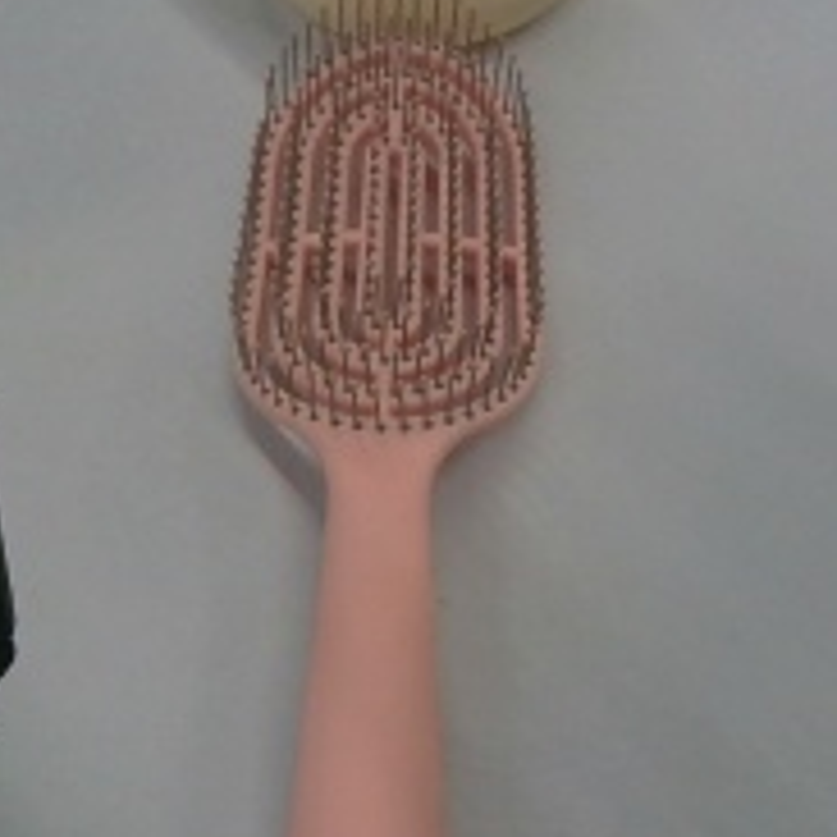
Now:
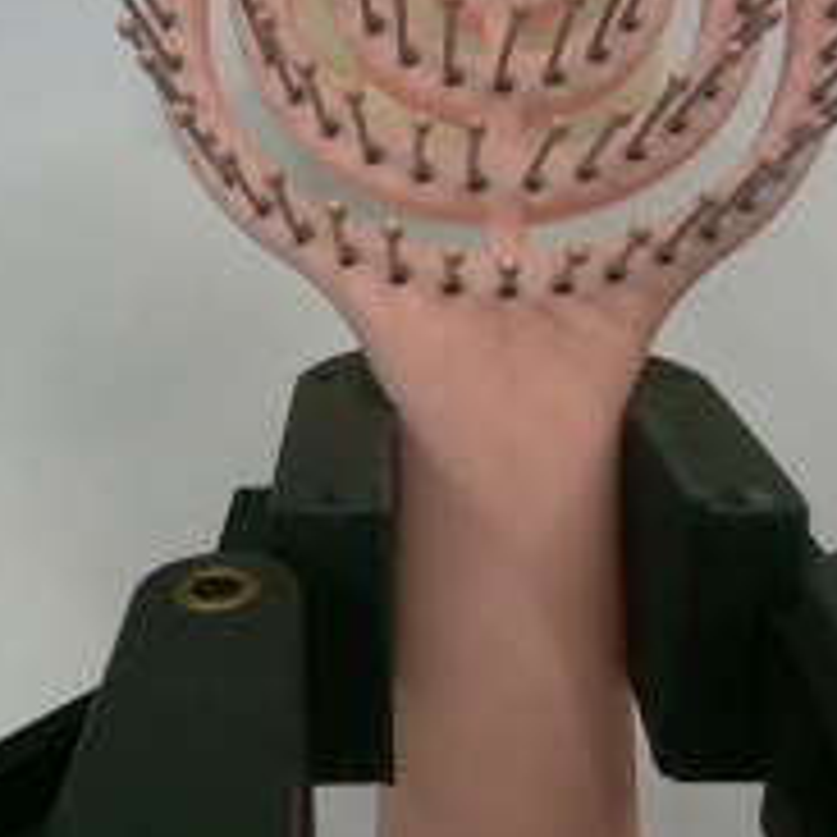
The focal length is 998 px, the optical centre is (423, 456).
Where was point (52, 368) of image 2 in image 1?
[16, 166]
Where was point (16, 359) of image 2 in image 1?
out of view
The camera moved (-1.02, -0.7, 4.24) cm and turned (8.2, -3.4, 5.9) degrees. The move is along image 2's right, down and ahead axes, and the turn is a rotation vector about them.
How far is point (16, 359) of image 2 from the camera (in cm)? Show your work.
In image 1: out of view, so can't triangulate
Estimated depth ≈ 23.5 cm
